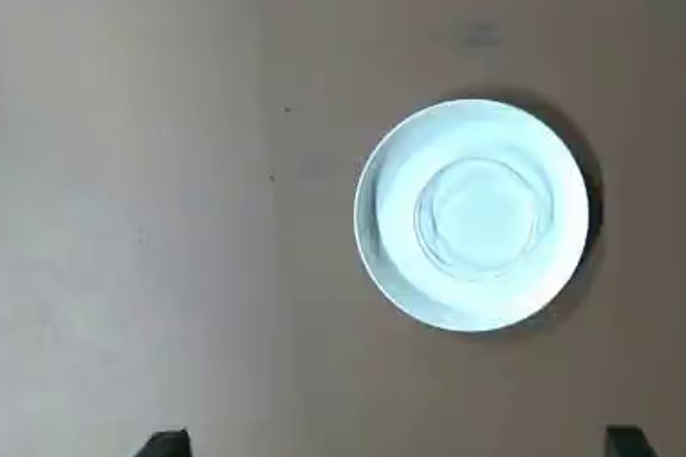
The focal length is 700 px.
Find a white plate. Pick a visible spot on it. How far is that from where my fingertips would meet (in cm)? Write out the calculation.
Where the fingertips would meet: pixel (404, 434), depth: about 15.6 cm
White plate: pixel (470, 214), depth: about 56.5 cm
Forward = object depth - fingertip depth = 56.5 - 15.6 = 40.9 cm
Right of the fingertips: about 3.1 cm
Down from the fingertips: about -3.5 cm
Straight-line distance = sqrt(forward^2 + right^2 + down^2) = sqrt(40.9^2 + 3.1^2 + (-3.5)^2) = 41.2 cm
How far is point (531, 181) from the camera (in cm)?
56.0
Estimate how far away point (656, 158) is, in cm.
56.4
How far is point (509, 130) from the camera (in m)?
0.551
